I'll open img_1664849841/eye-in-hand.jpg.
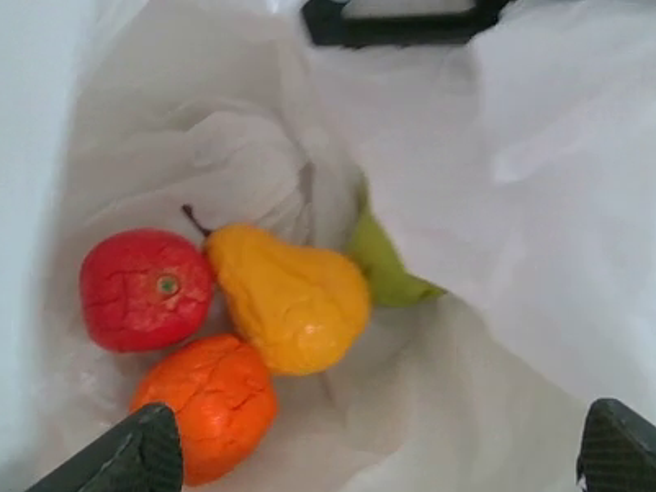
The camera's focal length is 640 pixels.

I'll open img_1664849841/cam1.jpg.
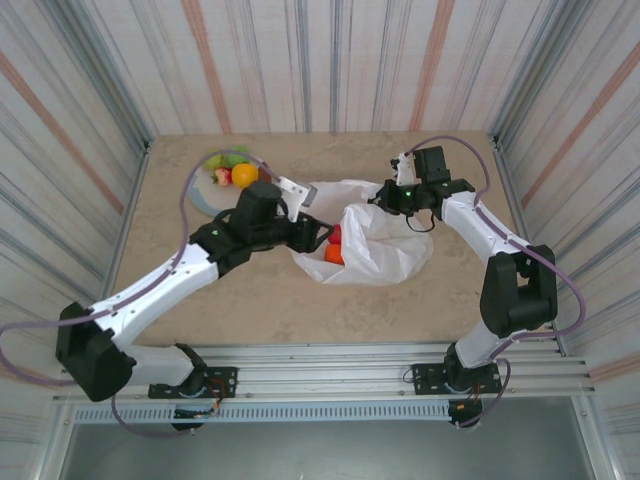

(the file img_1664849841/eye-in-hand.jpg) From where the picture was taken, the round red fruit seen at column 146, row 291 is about 27.9 centimetres away.
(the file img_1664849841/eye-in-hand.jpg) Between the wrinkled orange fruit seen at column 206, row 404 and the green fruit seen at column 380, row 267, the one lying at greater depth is the green fruit.
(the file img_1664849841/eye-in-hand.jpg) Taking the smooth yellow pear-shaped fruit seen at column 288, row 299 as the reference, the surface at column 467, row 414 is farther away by 6.5 centimetres.
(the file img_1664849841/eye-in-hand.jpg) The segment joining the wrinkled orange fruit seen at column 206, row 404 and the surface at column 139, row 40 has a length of 23.9 centimetres.
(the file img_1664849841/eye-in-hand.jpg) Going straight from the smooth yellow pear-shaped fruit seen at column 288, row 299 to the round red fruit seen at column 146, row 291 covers 6.3 centimetres.
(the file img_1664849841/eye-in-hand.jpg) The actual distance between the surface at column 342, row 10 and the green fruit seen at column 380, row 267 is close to 15.9 centimetres.
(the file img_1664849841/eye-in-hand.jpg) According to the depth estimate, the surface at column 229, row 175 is 38.1 centimetres from the camera.
